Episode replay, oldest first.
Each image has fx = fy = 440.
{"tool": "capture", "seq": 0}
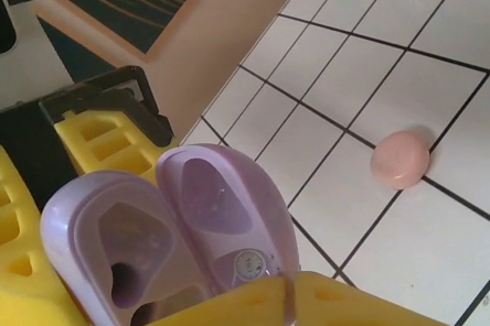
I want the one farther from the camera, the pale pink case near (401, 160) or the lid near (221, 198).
The pale pink case.
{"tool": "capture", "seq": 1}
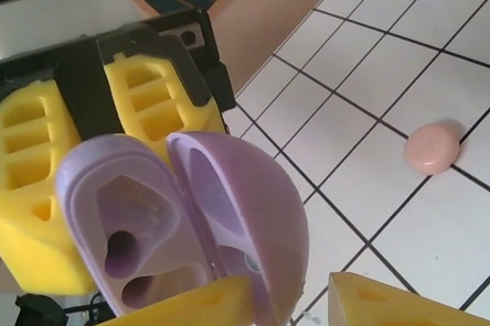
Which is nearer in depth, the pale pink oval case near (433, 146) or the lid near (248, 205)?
The lid.
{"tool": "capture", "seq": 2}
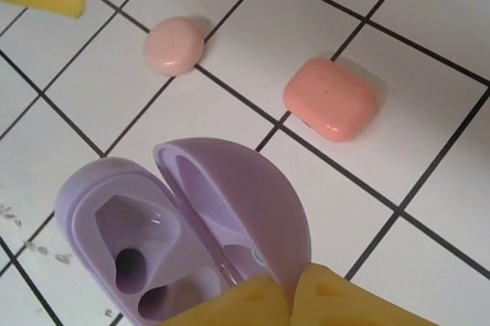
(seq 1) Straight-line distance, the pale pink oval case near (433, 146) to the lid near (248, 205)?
33.0 cm.
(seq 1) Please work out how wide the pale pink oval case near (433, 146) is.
4.7 cm.
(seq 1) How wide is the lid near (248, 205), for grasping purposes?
2.0 cm.
